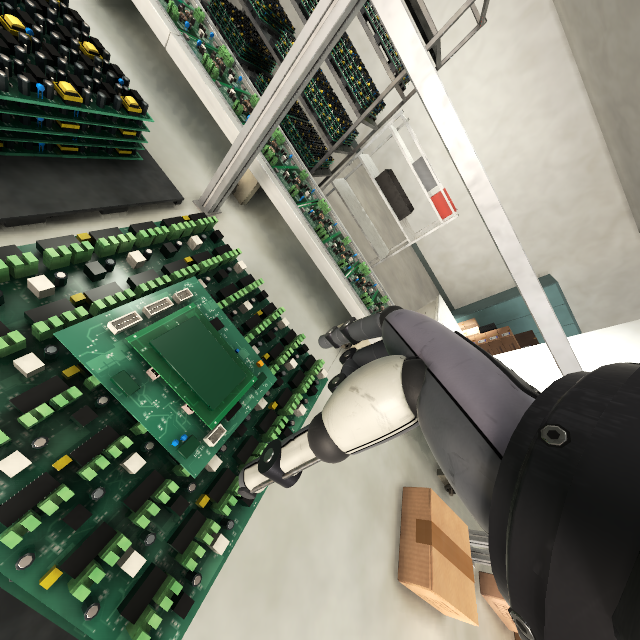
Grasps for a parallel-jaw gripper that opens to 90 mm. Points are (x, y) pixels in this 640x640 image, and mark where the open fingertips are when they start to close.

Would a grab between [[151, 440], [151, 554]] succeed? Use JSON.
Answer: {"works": false, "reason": "blocked"}

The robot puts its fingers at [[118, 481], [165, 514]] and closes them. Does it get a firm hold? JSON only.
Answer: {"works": true}

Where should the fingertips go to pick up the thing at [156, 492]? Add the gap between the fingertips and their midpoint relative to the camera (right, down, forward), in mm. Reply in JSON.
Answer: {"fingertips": [[123, 478], [167, 512]], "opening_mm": 47, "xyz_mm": [-143, 144, 198]}

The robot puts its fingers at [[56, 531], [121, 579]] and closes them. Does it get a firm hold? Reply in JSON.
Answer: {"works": true}

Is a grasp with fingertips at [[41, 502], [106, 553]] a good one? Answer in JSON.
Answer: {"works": false, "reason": "finger_hits_object"}

